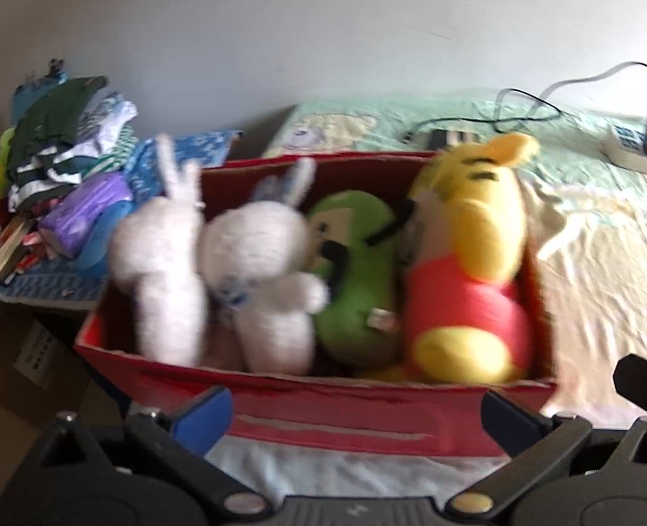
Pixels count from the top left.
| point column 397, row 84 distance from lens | 64 centimetres |
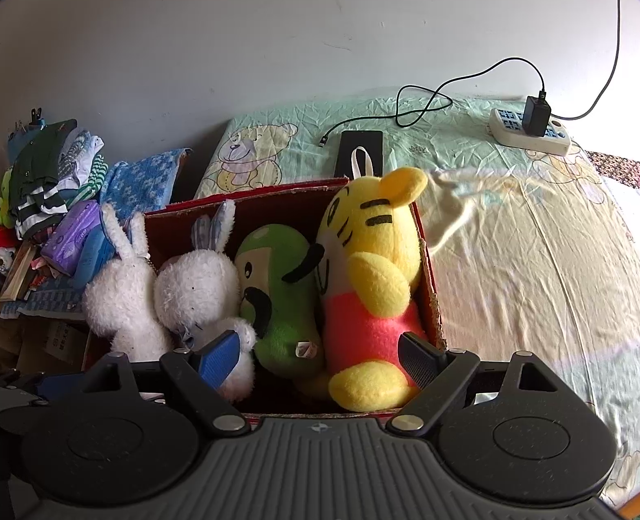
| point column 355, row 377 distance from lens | 16 centimetres |
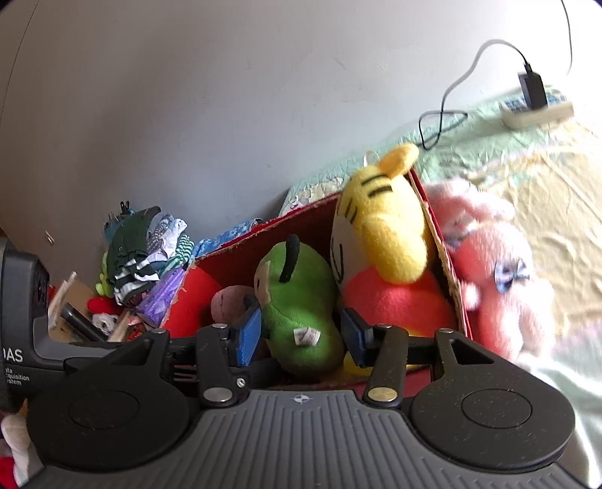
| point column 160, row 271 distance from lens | 69 centimetres |
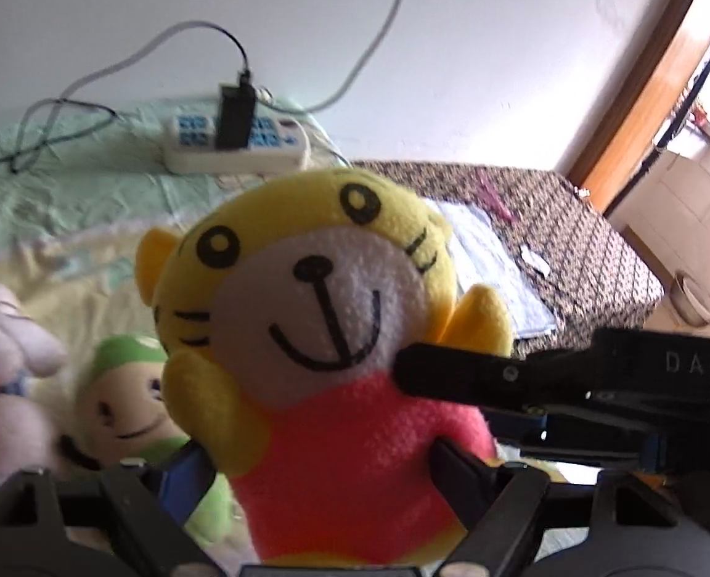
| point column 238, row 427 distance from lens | 13 centimetres |
